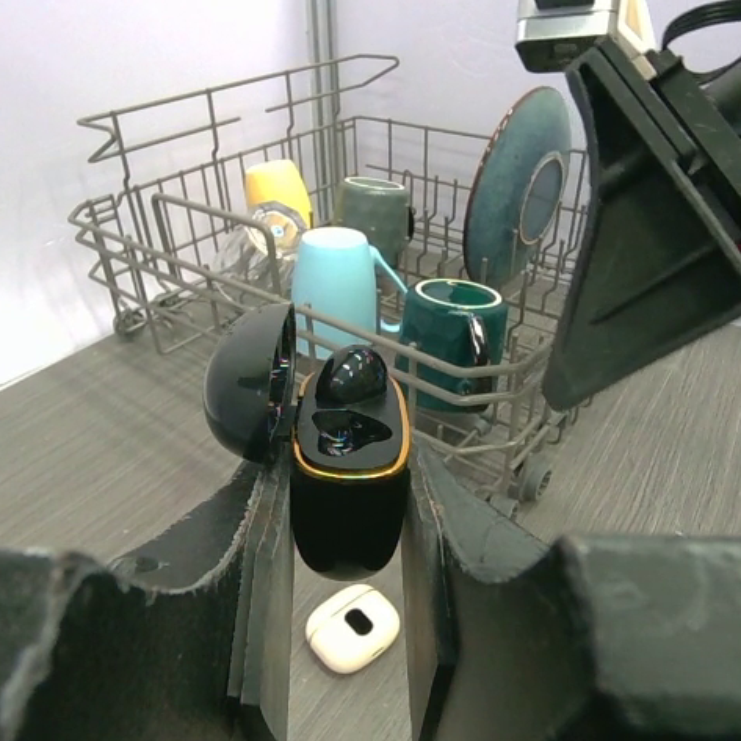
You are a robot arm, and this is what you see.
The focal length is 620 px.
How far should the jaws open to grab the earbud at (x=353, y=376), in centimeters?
1.5 cm

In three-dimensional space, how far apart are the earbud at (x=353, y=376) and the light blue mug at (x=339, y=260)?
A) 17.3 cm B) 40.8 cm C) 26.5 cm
B) 40.8 cm

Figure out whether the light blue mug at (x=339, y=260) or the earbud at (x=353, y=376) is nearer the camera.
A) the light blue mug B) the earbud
B) the earbud

